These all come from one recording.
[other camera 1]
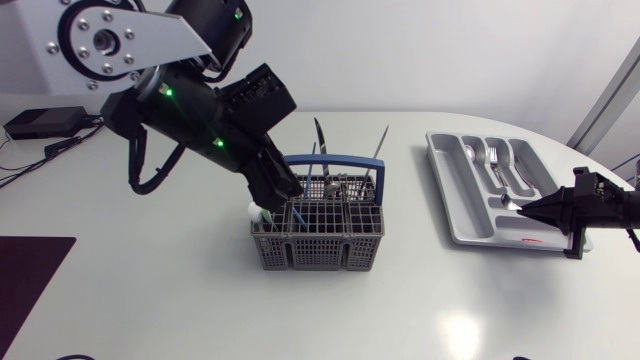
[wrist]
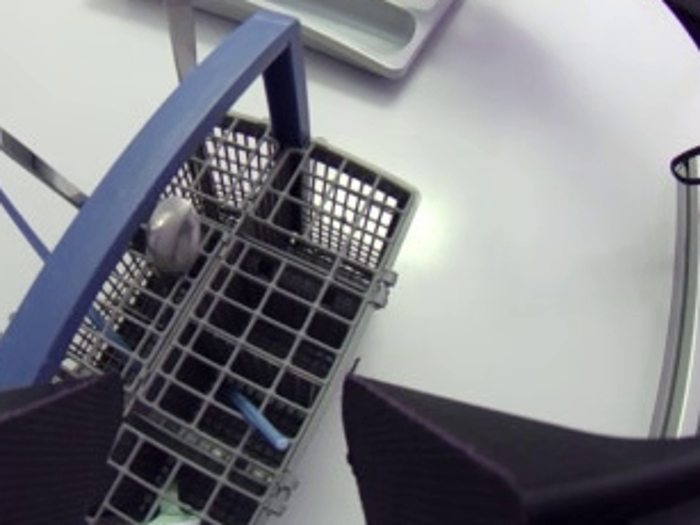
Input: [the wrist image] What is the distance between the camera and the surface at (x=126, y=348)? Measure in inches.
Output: 8.3
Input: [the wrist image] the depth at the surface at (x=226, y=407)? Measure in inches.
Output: 8.0
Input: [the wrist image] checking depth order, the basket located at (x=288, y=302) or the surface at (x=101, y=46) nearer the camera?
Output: basket located at (x=288, y=302)
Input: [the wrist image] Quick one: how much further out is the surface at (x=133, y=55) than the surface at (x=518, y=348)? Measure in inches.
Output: 3.4
